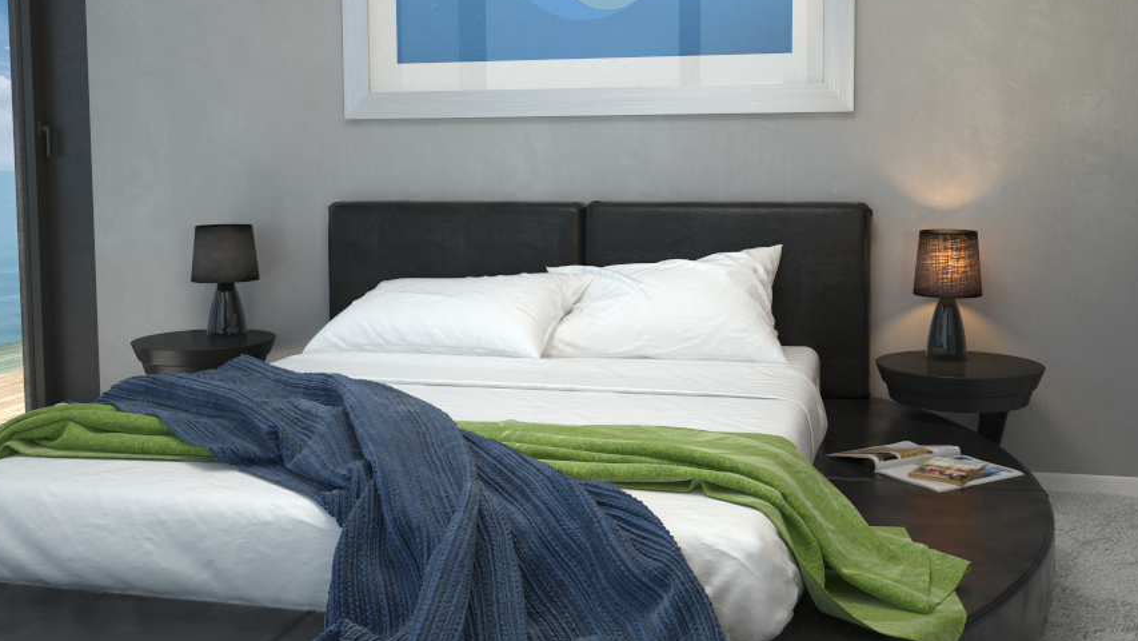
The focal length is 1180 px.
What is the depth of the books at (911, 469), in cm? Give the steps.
Edges: (827, 455), (1019, 475)
Real span ≈ 49.7 cm
Span in pixels = sqrt((1019 - 827)^2 + (475 - 455)^2) = 193 px
Distance = focal length * real span / span in pixels = 1180 * 49.7 / 193 = 303.9 cm
